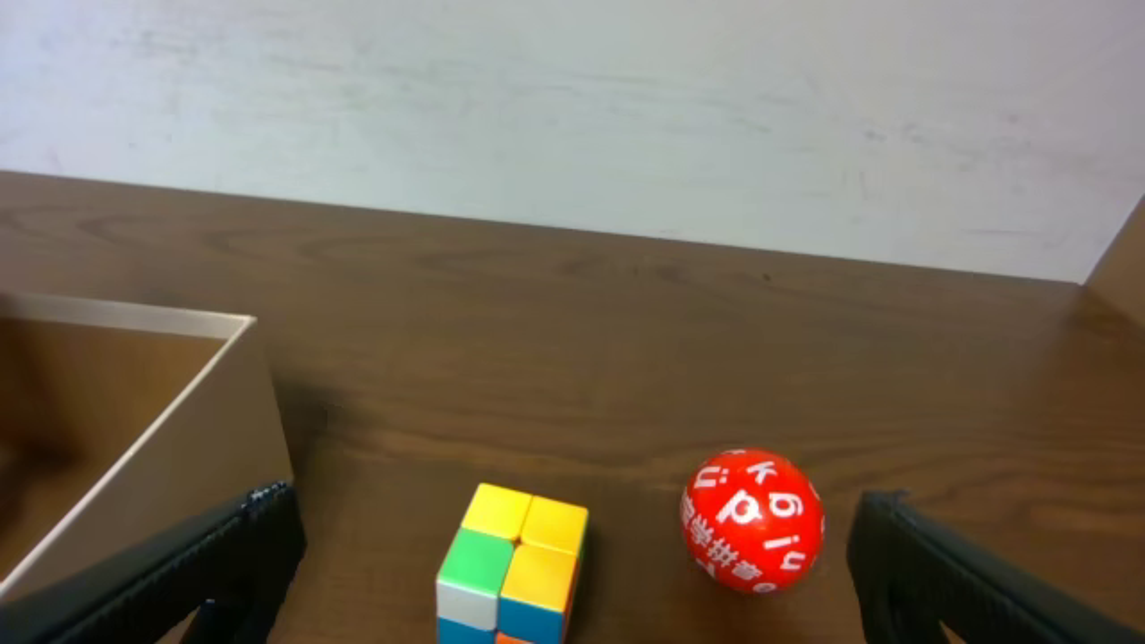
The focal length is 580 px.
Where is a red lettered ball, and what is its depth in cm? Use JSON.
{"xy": [754, 519], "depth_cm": 24.1}
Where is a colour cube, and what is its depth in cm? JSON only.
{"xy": [510, 569], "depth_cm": 21.6}
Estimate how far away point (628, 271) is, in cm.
54.5
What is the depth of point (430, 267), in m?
0.516
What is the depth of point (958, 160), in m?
0.560
